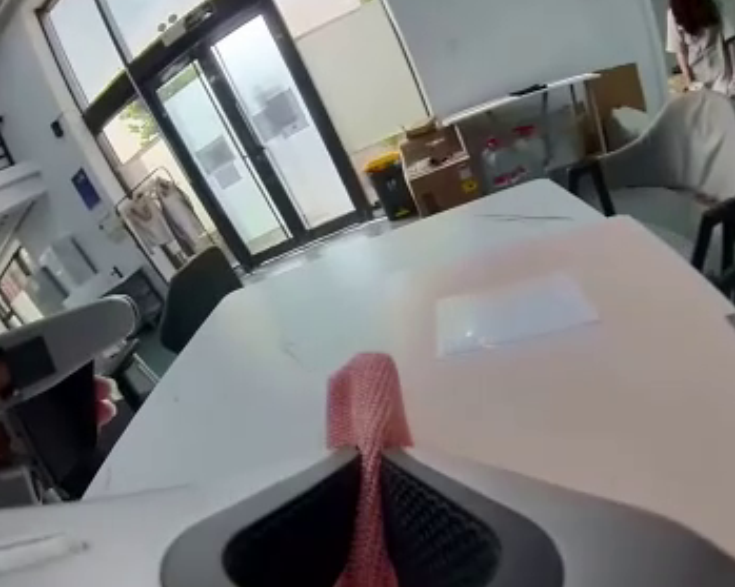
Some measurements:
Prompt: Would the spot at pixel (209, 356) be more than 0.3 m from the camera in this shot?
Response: Yep.

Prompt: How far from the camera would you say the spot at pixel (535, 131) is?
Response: About 1.91 m.

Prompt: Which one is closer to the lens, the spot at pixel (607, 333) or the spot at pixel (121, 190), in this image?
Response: The spot at pixel (607, 333).

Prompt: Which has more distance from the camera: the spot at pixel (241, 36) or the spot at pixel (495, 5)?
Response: The spot at pixel (241, 36).

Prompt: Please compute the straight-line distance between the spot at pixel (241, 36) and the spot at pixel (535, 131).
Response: About 2.62 m.

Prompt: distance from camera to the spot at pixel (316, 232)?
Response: About 3.26 m.

